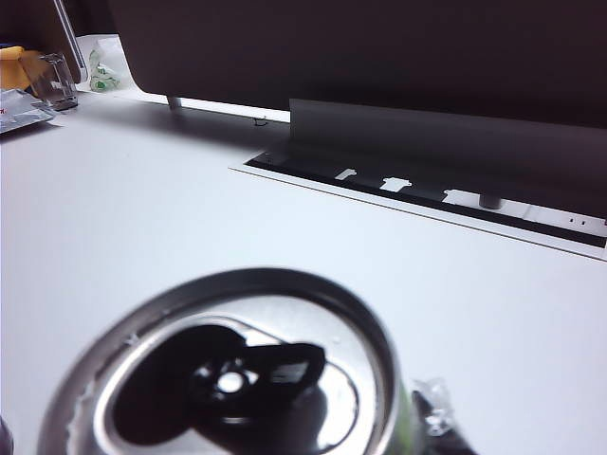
What is the distance between the camera and the point at (235, 56)? (Unit: centimeters) Just the number. Answer: 59.9
What is the distance between the camera and the point at (161, 222)? (Unit: centimeters) Just the number. Answer: 41.4
What is the distance between the camera and the point at (44, 194)? (Unit: centimeters) Just the number. Answer: 50.2
What is the distance between the camera and the point at (137, 238)? (Unit: centimeters) Just the number. Answer: 39.2
What is the distance between the camera and the point at (506, 137)? (Unit: centimeters) Just the number. Answer: 39.4
